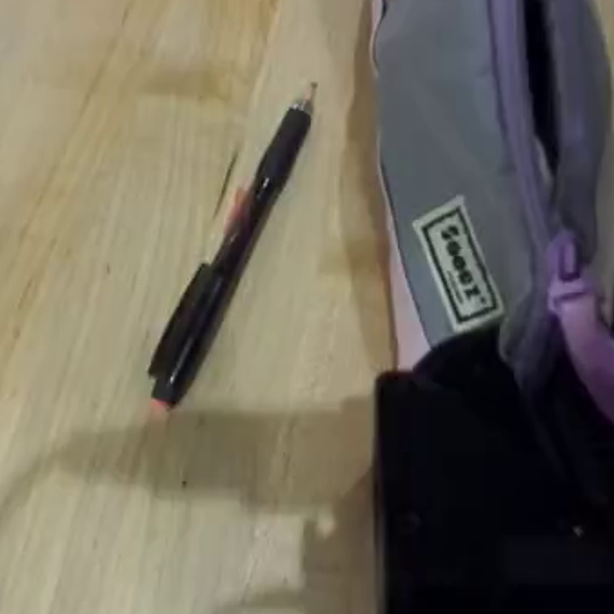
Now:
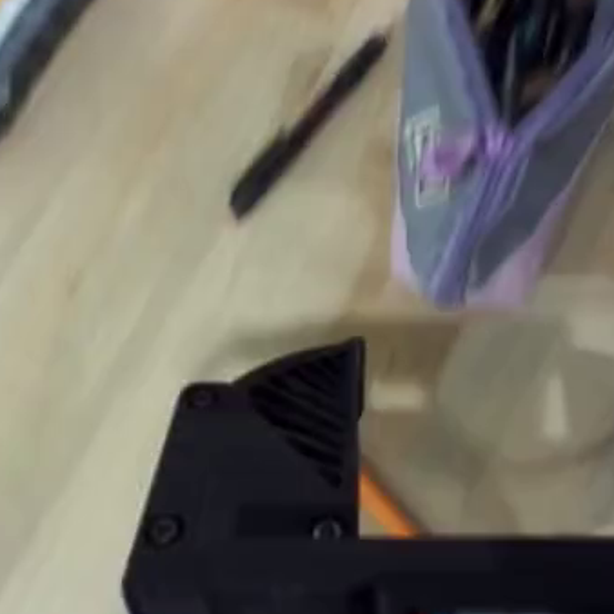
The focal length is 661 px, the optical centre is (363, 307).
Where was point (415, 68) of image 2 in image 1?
[387, 125]
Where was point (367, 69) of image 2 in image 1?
[295, 154]
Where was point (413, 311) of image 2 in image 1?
hidden
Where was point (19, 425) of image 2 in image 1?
out of view
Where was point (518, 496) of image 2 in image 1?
out of view
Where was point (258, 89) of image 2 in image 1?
[152, 215]
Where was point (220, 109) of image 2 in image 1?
[104, 255]
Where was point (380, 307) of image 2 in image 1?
hidden
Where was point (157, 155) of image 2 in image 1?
[23, 343]
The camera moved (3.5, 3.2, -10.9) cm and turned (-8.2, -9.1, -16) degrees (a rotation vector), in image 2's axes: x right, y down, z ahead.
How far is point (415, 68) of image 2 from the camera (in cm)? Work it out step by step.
Match in image 1: (387, 125)
Lens distortion: small
Corrected for the turn = (387, 125) rotated by (8.2, 9.1, 16) degrees = (564, 44)
Shift in x = 564 - 415 = 149 px
Pixels from centre = 564 - 363 = 201 px
Depth = (focal length * move right - pixels from centre * move ahead) / shift = (661 * 3.5 - 201 * (-10.9)) / 149 = (2313.5 - (-2190.9)) / 149 = 4504.4 / 149 = 30.2 cm
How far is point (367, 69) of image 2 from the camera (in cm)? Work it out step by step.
Match in image 1: (295, 154)
Lens distortion: small
Corrected for the turn = (295, 154) rotated by (8.2, 9.1, 16) degrees = (459, 52)
Shift in x = 459 - 367 = 92 px
Pixels from centre = 459 - 363 = 96 px
Depth = (focal length * move right - pixels from centre * move ahead) / shift = (661 * 3.5 - 96 * (-10.9)) / 92 = (2313.5 - (-1046.4)) / 92 = 3359.9 / 92 = 36.5 cm
